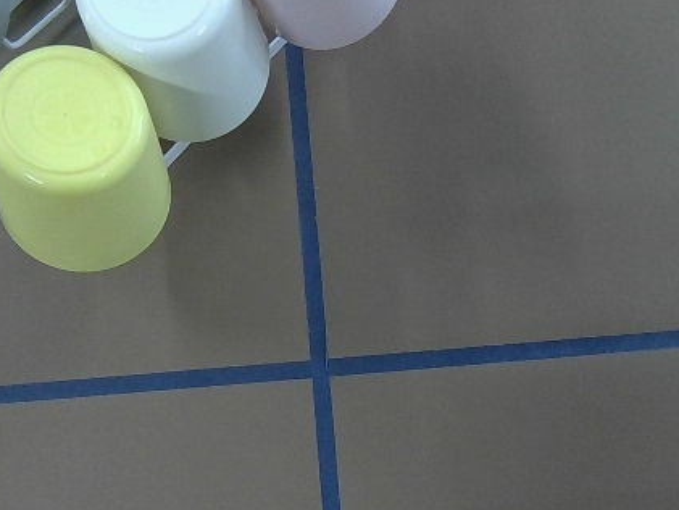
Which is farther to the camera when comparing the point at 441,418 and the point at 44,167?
the point at 441,418

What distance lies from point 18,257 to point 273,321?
0.146 m

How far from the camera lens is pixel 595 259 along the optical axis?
41.9cm

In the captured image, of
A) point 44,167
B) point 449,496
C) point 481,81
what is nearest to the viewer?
point 44,167

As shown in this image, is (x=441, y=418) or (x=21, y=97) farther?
(x=441, y=418)

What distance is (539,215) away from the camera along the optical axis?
42.2cm

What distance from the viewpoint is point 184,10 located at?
0.273 meters

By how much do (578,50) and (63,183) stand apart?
11.80 inches

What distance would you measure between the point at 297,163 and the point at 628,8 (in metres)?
0.206

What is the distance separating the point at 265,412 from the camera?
406 mm

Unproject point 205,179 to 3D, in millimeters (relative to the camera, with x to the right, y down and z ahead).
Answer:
(-75, -42, 420)

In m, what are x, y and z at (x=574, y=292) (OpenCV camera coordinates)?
(0.130, 0.021, 0.417)

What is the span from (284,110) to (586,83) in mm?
170

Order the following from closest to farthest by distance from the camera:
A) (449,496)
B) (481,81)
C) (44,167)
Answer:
(44,167) → (449,496) → (481,81)

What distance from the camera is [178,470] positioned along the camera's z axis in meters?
0.402

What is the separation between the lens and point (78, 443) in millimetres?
402

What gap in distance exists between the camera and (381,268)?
1.367 feet

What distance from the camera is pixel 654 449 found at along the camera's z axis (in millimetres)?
408

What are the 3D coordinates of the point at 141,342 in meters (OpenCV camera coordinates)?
(-0.109, 0.048, 0.409)

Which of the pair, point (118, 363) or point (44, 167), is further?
point (118, 363)

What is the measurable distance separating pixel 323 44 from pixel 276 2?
0.045m

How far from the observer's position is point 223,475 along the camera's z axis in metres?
0.402

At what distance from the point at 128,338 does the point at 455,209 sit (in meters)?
0.195
